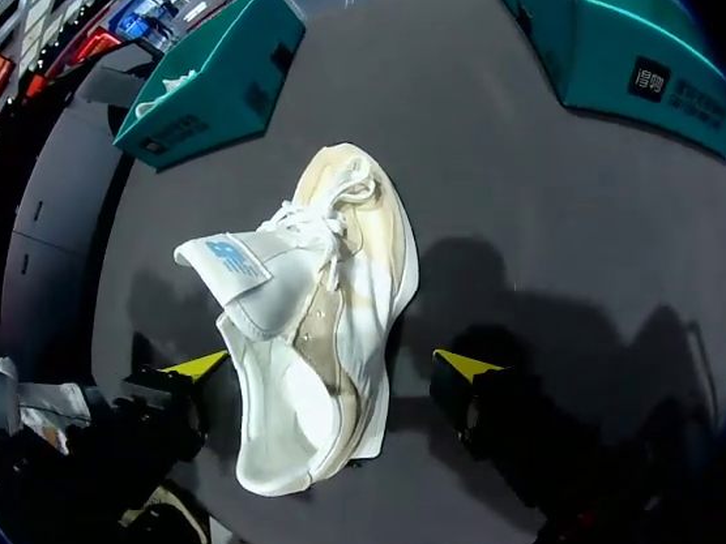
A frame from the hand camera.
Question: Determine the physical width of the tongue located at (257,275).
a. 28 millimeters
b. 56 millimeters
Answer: b

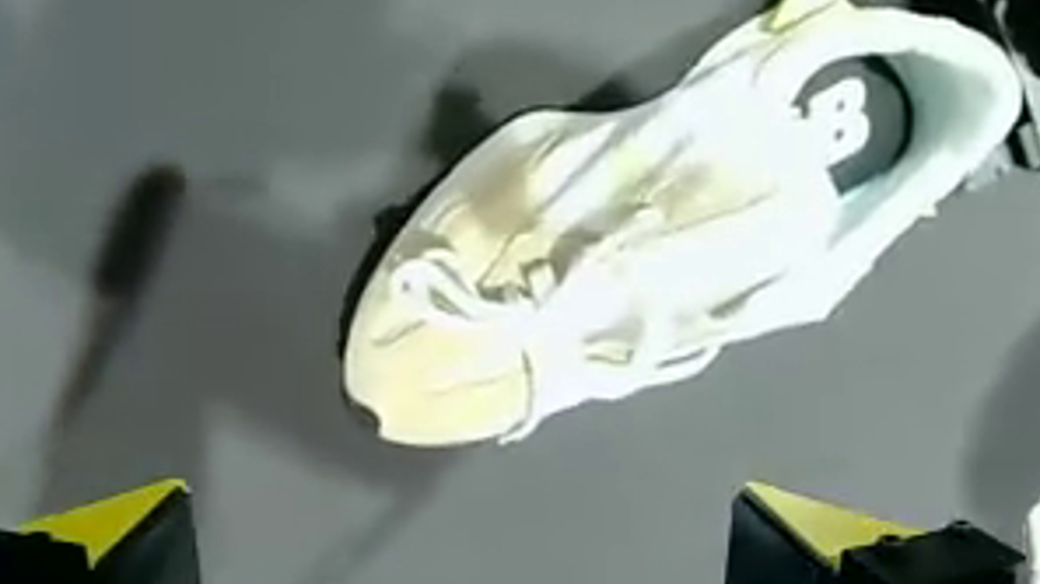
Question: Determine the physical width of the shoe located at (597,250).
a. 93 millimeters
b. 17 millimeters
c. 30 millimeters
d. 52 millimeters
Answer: a

